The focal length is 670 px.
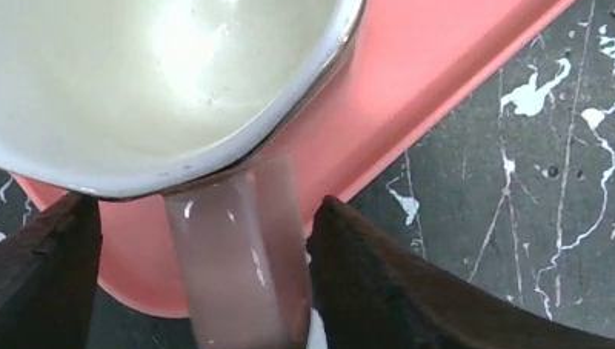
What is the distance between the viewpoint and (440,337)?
0.251 ft

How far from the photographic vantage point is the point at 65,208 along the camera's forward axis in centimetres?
12.8

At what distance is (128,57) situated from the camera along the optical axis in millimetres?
148

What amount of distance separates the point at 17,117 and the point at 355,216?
65 mm

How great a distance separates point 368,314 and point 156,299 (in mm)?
118

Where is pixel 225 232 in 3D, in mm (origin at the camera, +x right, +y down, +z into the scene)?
(-15, 10, 120)

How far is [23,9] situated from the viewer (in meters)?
0.119

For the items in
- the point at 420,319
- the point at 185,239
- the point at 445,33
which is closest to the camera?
the point at 420,319

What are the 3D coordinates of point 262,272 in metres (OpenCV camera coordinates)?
(-0.009, 0.018, 0.121)

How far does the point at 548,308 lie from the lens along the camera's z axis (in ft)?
0.669

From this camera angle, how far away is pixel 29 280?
3.61 inches

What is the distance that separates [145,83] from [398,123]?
8.2 cm

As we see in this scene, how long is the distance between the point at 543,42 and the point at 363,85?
53 mm

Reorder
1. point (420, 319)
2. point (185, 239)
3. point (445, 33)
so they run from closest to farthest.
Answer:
point (420, 319) < point (185, 239) < point (445, 33)

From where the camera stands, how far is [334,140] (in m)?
0.204

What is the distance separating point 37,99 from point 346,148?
10.8 centimetres

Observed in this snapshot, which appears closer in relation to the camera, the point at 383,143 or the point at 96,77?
the point at 96,77

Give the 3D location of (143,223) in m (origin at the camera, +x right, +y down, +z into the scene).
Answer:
(-0.053, 0.016, 0.211)

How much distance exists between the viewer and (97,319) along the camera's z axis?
0.219 metres

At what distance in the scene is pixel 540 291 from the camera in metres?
0.204

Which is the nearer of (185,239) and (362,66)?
(185,239)

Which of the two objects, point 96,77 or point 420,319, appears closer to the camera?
point 420,319

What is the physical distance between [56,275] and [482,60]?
13.5cm
